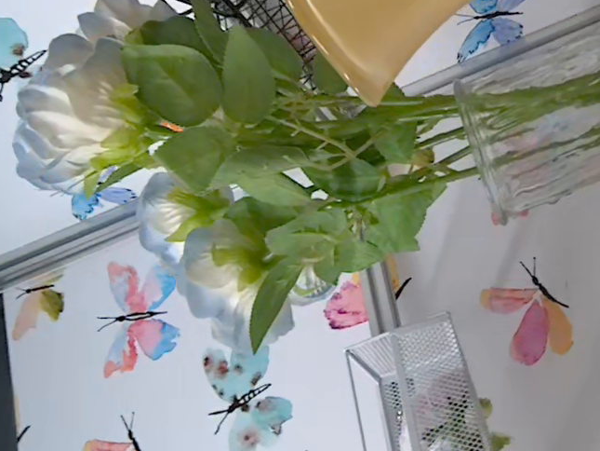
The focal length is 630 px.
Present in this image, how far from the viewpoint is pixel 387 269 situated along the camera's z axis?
2.460 ft

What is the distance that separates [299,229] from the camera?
0.406m

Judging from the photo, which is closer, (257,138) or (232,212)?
(257,138)

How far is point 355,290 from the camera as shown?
0.794m

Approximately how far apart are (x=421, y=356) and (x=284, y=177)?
0.722 feet

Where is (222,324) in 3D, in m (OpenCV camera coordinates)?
(-0.043, 0.058, 0.428)

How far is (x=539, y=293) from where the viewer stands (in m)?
0.680

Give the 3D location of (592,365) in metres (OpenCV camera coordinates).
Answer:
(0.318, 0.144, 0.632)

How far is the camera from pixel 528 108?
0.955ft

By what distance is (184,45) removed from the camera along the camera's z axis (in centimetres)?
38.8

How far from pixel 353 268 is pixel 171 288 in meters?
0.509

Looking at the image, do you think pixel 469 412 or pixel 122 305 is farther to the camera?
pixel 122 305

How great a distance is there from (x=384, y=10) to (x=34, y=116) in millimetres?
217

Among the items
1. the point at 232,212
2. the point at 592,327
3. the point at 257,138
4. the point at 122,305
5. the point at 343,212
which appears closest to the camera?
the point at 257,138

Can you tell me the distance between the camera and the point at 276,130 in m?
0.364

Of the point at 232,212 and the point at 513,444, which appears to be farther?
the point at 513,444

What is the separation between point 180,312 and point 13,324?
0.903 ft

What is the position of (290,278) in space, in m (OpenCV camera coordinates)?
(-0.002, 0.031, 0.416)

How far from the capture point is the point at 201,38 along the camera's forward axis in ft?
1.266

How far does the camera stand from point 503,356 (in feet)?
2.242

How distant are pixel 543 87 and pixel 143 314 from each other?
2.450ft

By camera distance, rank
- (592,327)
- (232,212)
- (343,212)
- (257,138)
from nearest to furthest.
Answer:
(257,138)
(343,212)
(232,212)
(592,327)

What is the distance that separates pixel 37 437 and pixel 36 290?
7.53 inches
